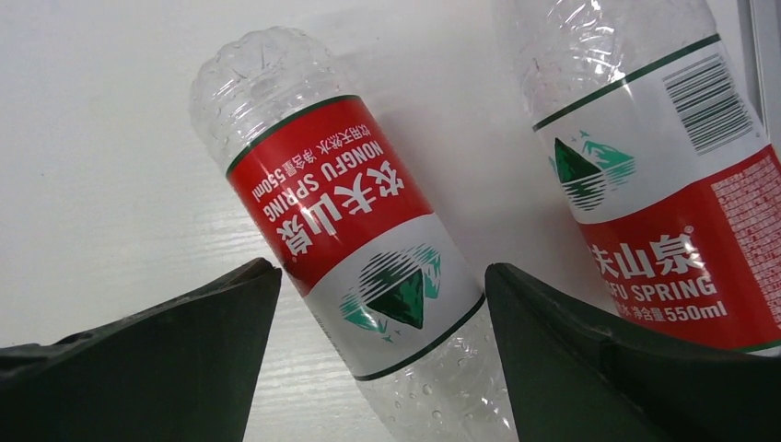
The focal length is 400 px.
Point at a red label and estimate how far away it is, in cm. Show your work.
Pixel: (320, 180)
Opposite edges: (260, 229), (390, 145)
Size in the image = sqrt((390 - 260)^2 + (229 - 145)^2) = 155 px
Real size: about 5.3 cm
Distance from the camera = focal length * real size / size in the image = 400 * 5.3 / 155 = 13.7 cm
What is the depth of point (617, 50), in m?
0.125
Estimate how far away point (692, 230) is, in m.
0.119
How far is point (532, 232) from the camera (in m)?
0.185
